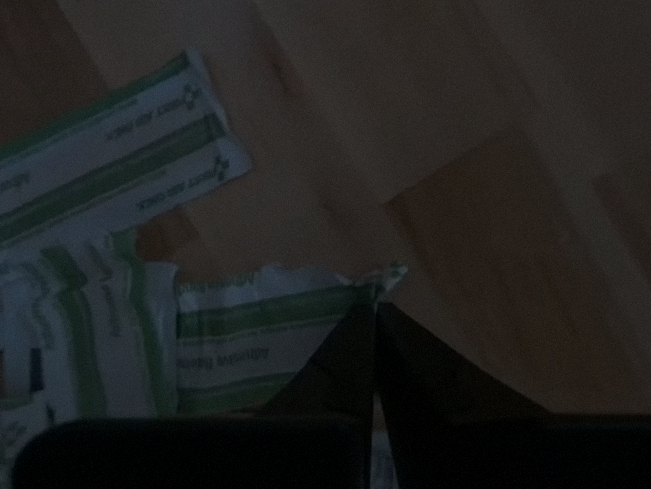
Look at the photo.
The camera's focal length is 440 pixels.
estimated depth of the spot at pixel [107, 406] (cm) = 11.5
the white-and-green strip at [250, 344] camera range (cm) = 11.3
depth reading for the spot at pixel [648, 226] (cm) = 9.7
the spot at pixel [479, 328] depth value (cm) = 10.5
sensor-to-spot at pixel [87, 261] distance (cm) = 11.5
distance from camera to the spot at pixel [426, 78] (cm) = 10.1
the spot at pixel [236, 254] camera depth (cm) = 11.2
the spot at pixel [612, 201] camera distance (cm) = 9.8
